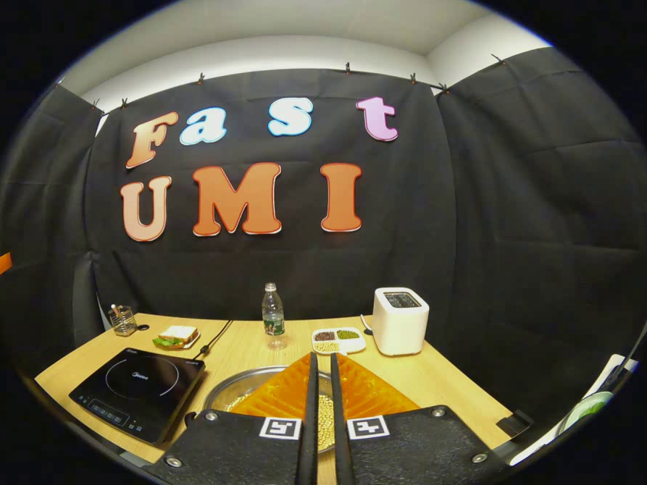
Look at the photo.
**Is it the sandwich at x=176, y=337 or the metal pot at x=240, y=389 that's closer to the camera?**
The metal pot

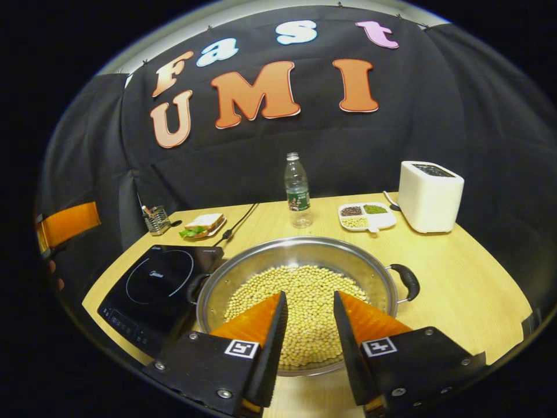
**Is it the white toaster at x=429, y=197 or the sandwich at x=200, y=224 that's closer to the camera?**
The white toaster

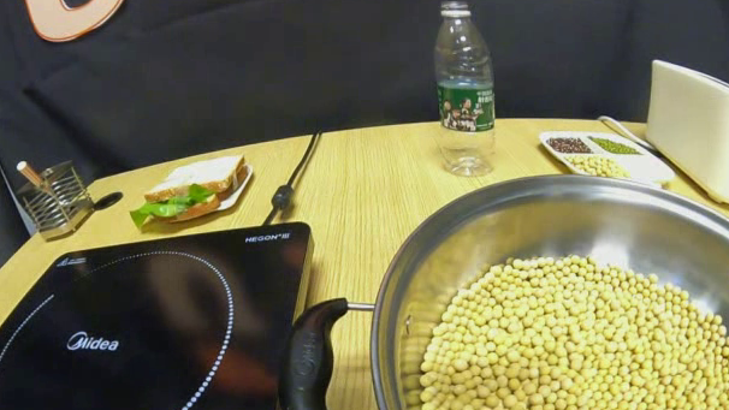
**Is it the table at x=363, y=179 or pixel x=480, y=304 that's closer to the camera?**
Pixel x=480, y=304

